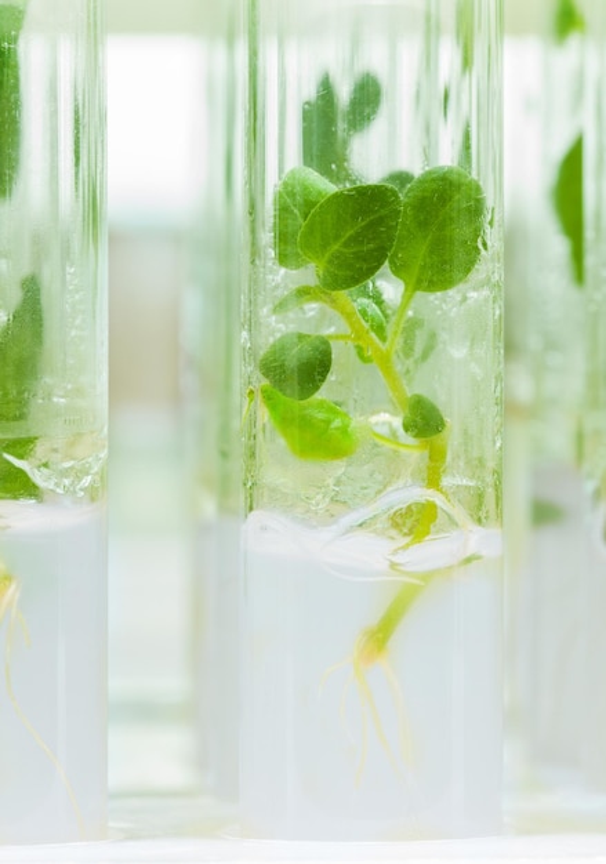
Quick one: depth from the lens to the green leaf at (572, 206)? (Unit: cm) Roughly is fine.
21
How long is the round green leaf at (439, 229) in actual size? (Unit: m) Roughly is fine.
0.01
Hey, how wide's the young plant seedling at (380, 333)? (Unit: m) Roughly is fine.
0.02
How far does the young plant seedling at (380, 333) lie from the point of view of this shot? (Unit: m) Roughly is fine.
0.16
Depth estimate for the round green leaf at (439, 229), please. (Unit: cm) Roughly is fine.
16
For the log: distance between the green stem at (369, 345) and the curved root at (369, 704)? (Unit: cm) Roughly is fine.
3
